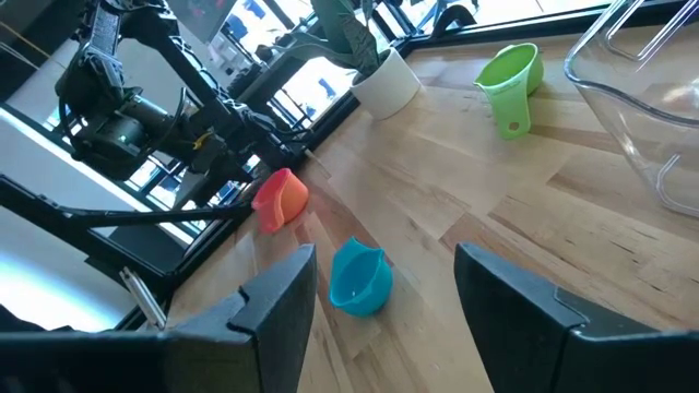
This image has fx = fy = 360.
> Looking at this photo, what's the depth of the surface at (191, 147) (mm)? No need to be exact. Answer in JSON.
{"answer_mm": 520}
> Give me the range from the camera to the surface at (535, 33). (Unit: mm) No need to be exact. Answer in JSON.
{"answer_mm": 444}
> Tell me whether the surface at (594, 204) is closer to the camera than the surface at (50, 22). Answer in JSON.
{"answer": true}
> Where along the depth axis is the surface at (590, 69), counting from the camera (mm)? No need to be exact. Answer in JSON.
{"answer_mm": 185}
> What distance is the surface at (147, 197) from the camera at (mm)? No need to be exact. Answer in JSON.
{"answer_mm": 3461}
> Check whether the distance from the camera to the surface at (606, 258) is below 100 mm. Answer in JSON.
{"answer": false}
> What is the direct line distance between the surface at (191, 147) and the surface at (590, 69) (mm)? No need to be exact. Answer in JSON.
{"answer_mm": 497}
